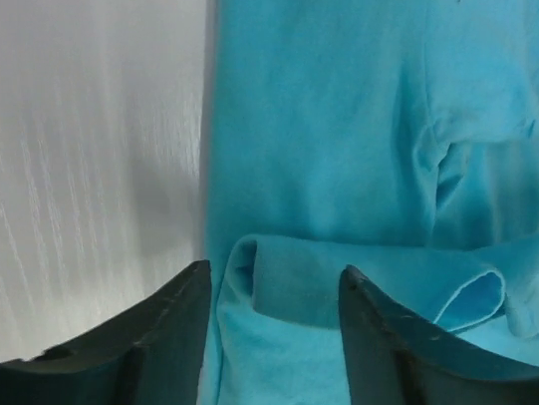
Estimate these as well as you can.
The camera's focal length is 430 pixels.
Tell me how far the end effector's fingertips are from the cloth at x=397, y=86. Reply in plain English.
Measured from the fingertips, the cloth is 8.9 cm away.

